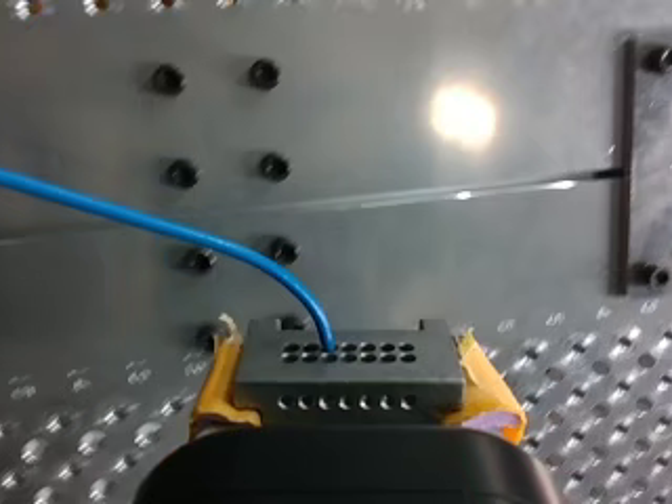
### In the actual world, the grey connector at pixel (349, 364) is how far from the spot at (416, 404)?
[A] 0.6 inches
[B] 1.1 inches
A

### So is the grey connector at pixel (349, 364) further from the camera than 10 inches, would you say?
[A] Yes
[B] No
B

### Who's closer to the camera, the spot at (654, 381) or the spot at (416, 404)?
[A] the spot at (416, 404)
[B] the spot at (654, 381)
A

### How far back from the lens is the spot at (288, 208)?
[A] 16.9 inches
[B] 4.5 inches
[C] 8.7 inches
[D] 32.7 inches
C

### I want to know how far the spot at (196, 143) is from the camera.
[A] 38.8 inches
[B] 8.3 inches
[C] 3.8 inches
[D] 18.0 inches
B

### Check which of the spot at (454, 448) and the spot at (442, 372) is farther from the camera.
[A] the spot at (442, 372)
[B] the spot at (454, 448)
A

### What's the spatial distance between the spot at (454, 448) and the spot at (637, 204)?
[A] 7.6 inches
[B] 3.9 inches
[C] 14.8 inches
[D] 2.0 inches
A

### Measure the straight-line distance from the spot at (442, 372) to the spot at (196, 143).
[A] 9.8 inches
[B] 2.7 inches
[C] 5.2 inches
C

